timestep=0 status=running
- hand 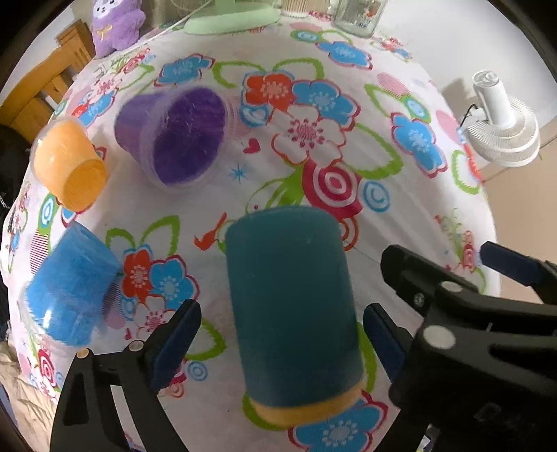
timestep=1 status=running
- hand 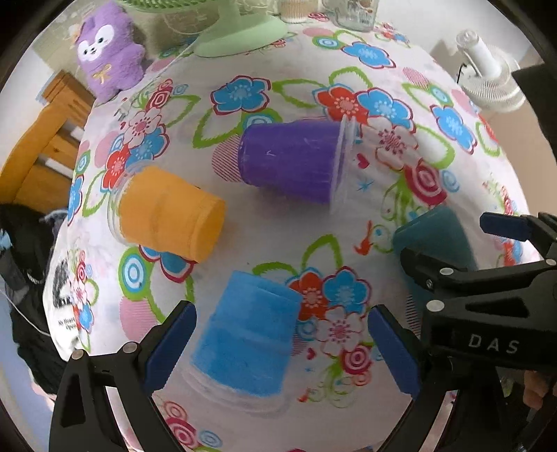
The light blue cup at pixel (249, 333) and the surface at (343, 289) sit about 3.5in from each other.
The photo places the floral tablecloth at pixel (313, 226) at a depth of 7.0in.
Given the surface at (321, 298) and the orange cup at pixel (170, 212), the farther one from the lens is the surface at (321, 298).
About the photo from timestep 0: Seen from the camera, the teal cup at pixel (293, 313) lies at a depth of 3.5in.
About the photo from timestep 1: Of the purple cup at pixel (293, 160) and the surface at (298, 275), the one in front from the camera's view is the purple cup at pixel (293, 160).
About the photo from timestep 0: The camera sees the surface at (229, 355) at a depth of 5.1in.
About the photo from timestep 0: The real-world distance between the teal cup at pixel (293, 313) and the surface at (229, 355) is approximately 2.9in.
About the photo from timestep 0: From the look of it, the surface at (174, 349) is 3.0in from the camera.
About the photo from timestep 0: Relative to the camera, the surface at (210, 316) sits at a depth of 5.3in.
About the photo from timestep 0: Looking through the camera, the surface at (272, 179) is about 6.1in away.
